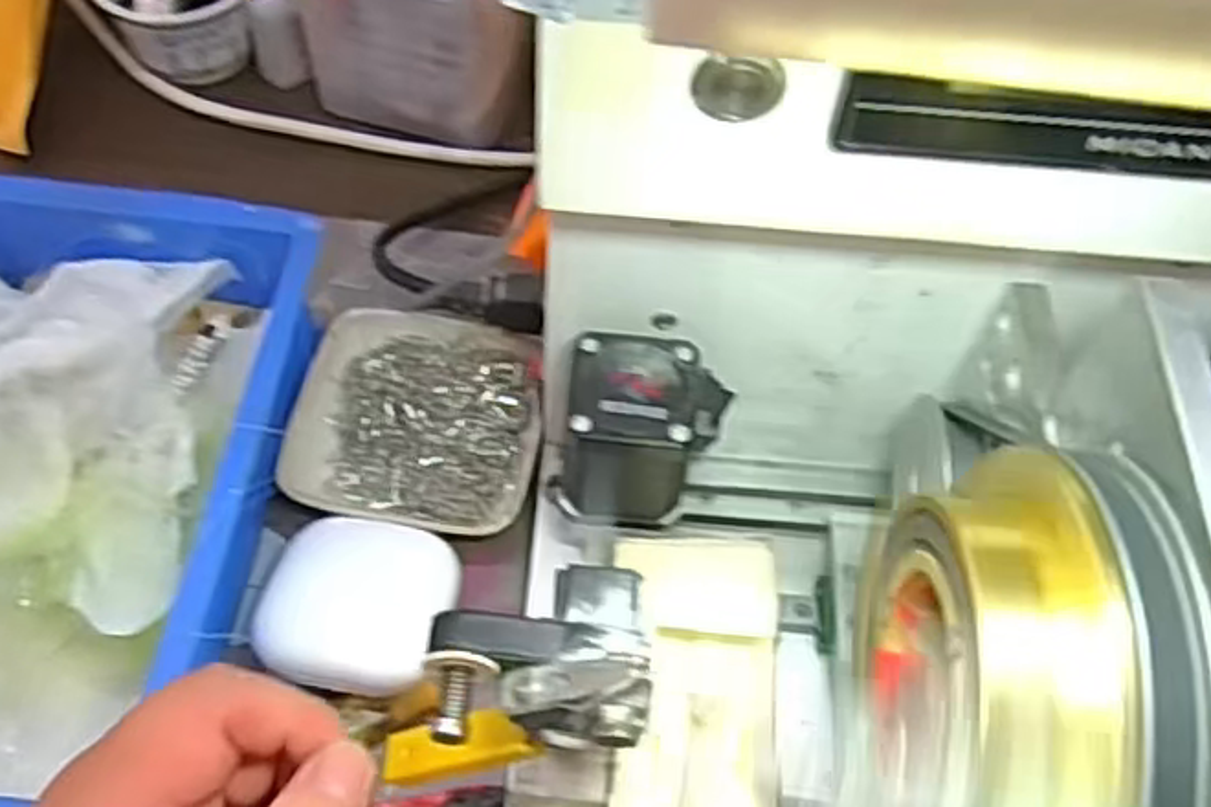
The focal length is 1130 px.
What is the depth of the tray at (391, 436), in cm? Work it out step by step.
Edges: (286, 423), (542, 421)
Real size: about 10.4 cm
Size in the image = sqrt((542 - 286)^2 + (423 - 421)^2) = 256 px
Depth = focal length * real size / size in the image = 1130 * 10.4 / 256 = 45.9 cm
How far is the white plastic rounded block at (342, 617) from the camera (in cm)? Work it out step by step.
Edges: (255, 605), (455, 605)
Real size: about 7.3 cm
Size in the image = 455 - 255 = 200 px
Depth = focal length * real size / size in the image = 1130 * 7.3 / 200 = 41.2 cm
